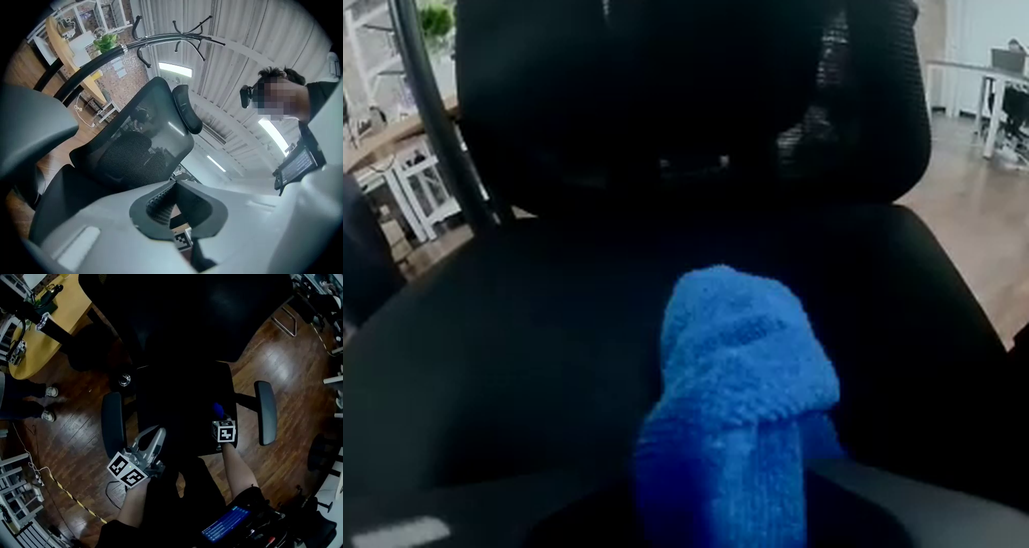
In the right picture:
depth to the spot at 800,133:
0.245 m
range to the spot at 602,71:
0.242 m
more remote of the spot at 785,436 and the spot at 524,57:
the spot at 524,57
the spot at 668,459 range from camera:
0.065 m
